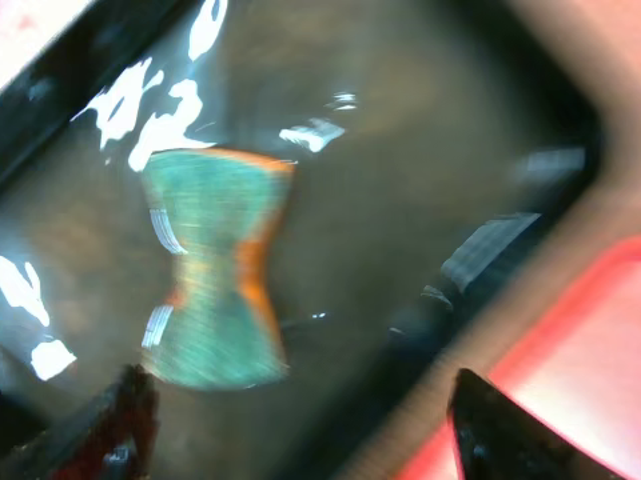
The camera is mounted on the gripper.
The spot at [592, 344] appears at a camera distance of 22.9 centimetres.
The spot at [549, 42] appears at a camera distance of 21.5 centimetres.
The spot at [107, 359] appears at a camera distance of 18.4 centimetres.
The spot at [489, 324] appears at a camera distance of 21.8 centimetres.
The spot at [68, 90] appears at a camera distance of 16.4 centimetres.
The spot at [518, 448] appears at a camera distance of 6.7 centimetres.
